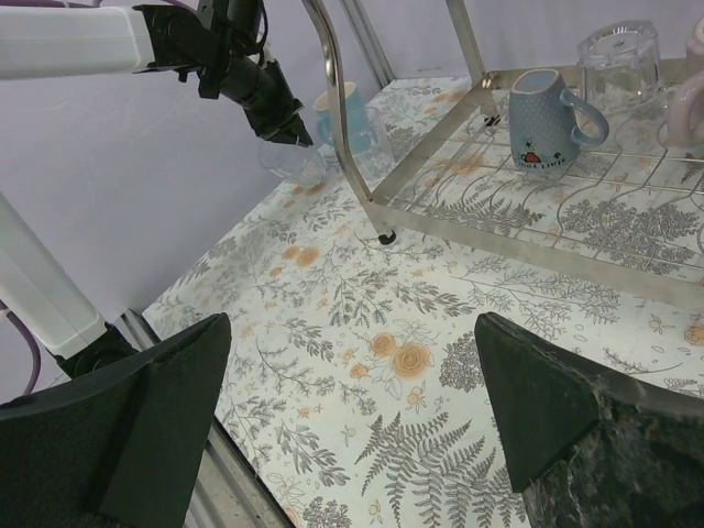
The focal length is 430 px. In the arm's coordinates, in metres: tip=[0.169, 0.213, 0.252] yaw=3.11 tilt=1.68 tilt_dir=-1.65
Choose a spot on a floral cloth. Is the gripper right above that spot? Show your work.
Floral cloth: pixel (355, 406)
Going straight down, the gripper lands at: (513, 526)
Error right in the image ≈ -0.124 m
Error up in the image ≈ 0.121 m
Image right, in the arm's axes = (cos(yaw), sin(yaw)) = (cos(3.11), sin(3.11)) = (-1.000, 0.032)
Image up, in the arm's axes = (-sin(yaw), cos(yaw)) = (-0.032, -1.000)
Move = error right × image right + error up × image up = -0.124 × (-1.000, 0.032) + 0.121 × (-0.032, -1.000) = (0.120, -0.125) m
Goal = tip + move = (0.169, 0.213) + (0.120, -0.125) = (0.289, 0.088) m
Distance to move = √(0.120² + (-0.125)²) = 0.173 m
Lined up (within 0.02 m)? 0.173 ≥ 0.02, so no
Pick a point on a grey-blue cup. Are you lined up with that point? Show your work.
Grey-blue cup: pixel (546, 134)
Going straight down, the gripper lands at: (513, 526)
Error right in the image ≈ 0.132 m
Error up in the image ≈ 0.306 m
Image right, in the arm's axes = (cos(yaw), sin(yaw)) = (cos(3.11), sin(3.11)) = (-1.000, 0.032)
Image up, in the arm's axes = (-sin(yaw), cos(yaw)) = (-0.032, -1.000)
Move = error right × image right + error up × image up = 0.132 × (-1.000, 0.032) + 0.306 × (-0.032, -1.000) = (-0.142, -0.302) m
Goal = tip + move = (0.169, 0.213) + (-0.142, -0.302) = (0.027, -0.089) m
Distance to move = √((-0.142)² + (-0.302)²) = 0.334 m
Lined up (within 0.02 m)? 0.334 ≥ 0.02, so no
